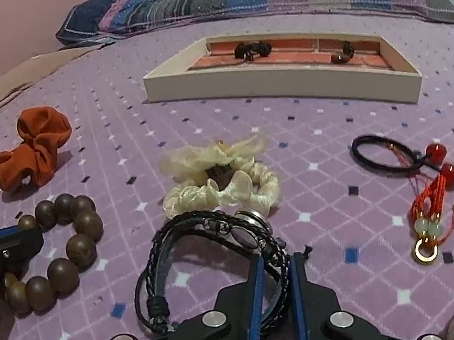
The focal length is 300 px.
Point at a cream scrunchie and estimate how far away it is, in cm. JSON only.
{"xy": [189, 163], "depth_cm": 17.4}
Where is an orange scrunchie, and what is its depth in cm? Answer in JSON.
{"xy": [42, 128], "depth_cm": 21.4}
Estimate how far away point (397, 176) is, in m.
0.19
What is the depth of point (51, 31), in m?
1.03
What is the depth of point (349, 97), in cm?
30.5
